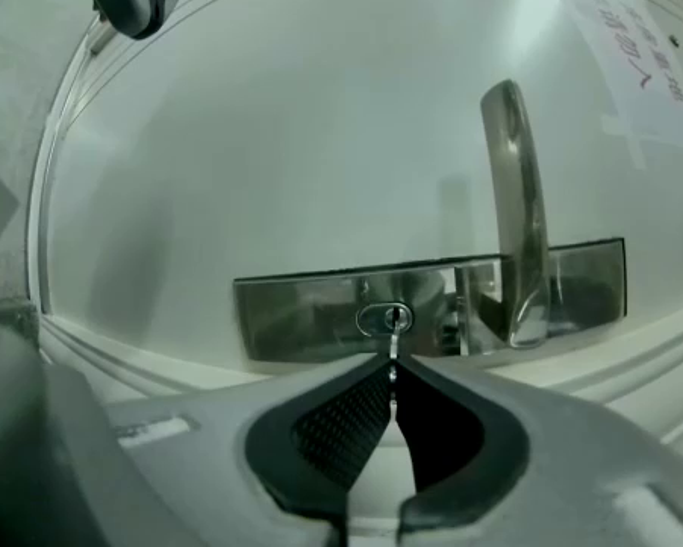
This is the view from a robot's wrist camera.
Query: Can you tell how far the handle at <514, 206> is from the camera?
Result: Approximately 7.7 centimetres
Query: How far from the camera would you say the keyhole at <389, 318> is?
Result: Approximately 15.3 centimetres
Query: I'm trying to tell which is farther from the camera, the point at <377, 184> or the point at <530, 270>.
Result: The point at <377, 184>
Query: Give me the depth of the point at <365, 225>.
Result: Approximately 16.4 centimetres
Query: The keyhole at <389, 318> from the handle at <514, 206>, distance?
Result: Approximately 10.5 centimetres
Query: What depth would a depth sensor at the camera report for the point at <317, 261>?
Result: Approximately 17.8 centimetres
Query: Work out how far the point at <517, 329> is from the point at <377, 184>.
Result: Approximately 13.1 centimetres
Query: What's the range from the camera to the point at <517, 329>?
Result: Approximately 8.5 centimetres
